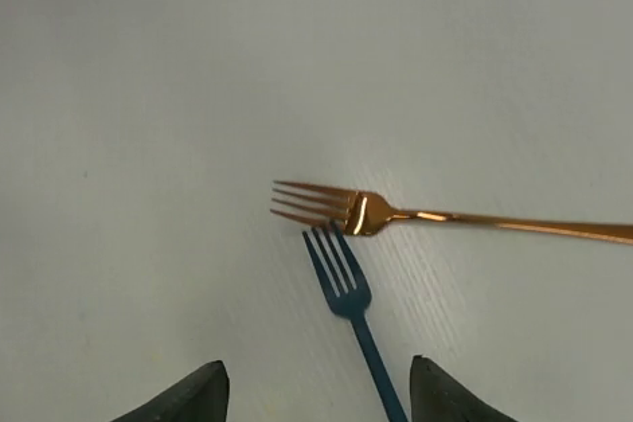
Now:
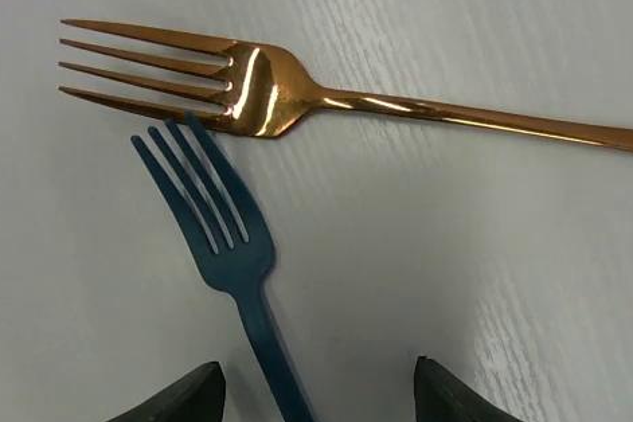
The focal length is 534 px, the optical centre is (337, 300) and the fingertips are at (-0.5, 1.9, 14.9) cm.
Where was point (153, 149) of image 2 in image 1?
[311, 238]
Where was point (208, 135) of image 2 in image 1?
[338, 234]
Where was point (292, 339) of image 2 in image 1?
[382, 344]
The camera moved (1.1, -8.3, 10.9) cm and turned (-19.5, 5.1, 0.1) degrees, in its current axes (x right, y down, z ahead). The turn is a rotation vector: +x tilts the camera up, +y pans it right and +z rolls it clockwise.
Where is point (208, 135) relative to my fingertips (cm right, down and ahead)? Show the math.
In image 1: (338, 234)
Lens distortion: small
With the camera's turn undone = (338, 234) rotated by (19.5, -5.1, -0.1) degrees = (287, 32)
Shift in y = 32 - 135 = -103 px
Pixels from centre = 32 - 300 = -268 px
Depth = (focal length * move down - pixels from centre * move ahead) / shift = (534 * (-8.3) - (-268) * 10.9) / (-103) = (-4432.2 - (-2921.2)) / (-103) = -1511 / (-103) = 14.7 cm
Right of the camera = (x - centre x) * depth / focal length = (208 - 337) * 14.7 / 534 = -3.6 cm
Down from the camera = (y - centre y) * depth / focal length = (135 - 300) * 14.7 / 534 = -4.5 cm
Offset = (right, down, depth) - fingertips = (-3.6, -4.5, 14.7) - (-0.5, 1.9, 14.9) = (-3.1, -6.4, -0.2) cm
Is that point where the fingertips would close? no
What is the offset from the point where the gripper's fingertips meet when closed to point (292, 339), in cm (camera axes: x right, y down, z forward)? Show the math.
In image 1: (382, 344)
Lens distortion: small
With the camera's turn undone = (382, 344) rotated by (19.5, -5.1, -0.1) degrees = (334, 159)
Shift in y = 159 - 339 = -180 px
Pixels from centre = 159 - 300 = -141 px
Depth = (focal length * move down - pixels from centre * move ahead) / shift = (534 * (-8.3) - (-141) * 10.9) / (-180) = (-4432.2 - (-1536.9)) / (-180) = -2895.3 / (-180) = 16.1 cm
Right of the camera = (x - centre x) * depth / focal length = (292 - 337) * 16.1 / 534 = -1.4 cm
Down from the camera = (y - centre y) * depth / focal length = (339 - 300) * 16.1 / 534 = 1.2 cm
Offset = (right, down, depth) - fingertips = (-1.4, 1.2, 16.1) - (-0.5, 1.9, 14.9) = (-0.9, -0.7, 1.2) cm
Is that point where the fingertips would close? maybe
